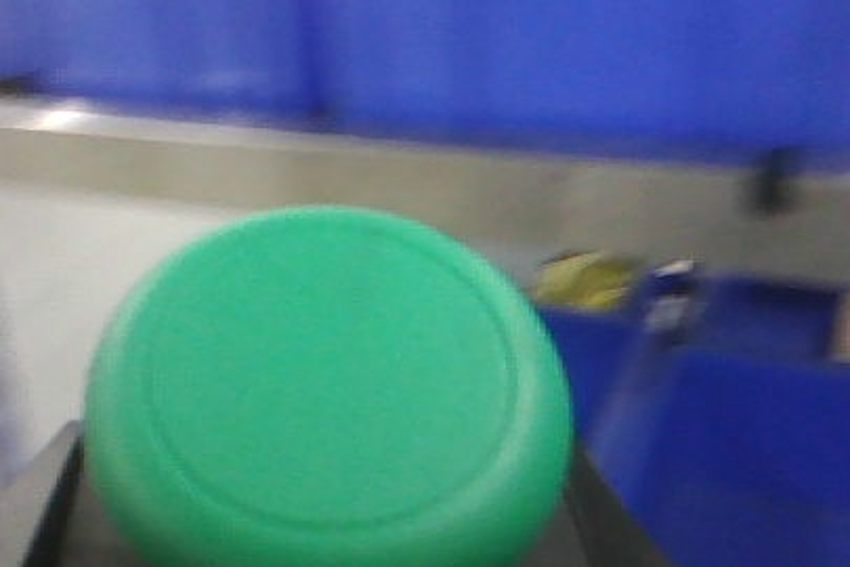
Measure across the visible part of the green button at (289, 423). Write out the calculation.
Real size ≈ 3.7 cm
Edge pixels: (87, 423), (569, 423)
Size in pixels = 569 - 87 = 482 px
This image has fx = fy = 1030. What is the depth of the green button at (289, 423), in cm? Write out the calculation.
Depth = focal length · real size / size in pixels = 1030 · 3.7 / 482 = 7.9 cm
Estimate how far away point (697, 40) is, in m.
0.555
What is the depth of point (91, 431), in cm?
7.8
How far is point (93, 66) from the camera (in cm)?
78.4
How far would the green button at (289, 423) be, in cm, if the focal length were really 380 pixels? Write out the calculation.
Depth = focal length · real size / size in pixels = 380 · 3.7 / 482 = 2.9 cm
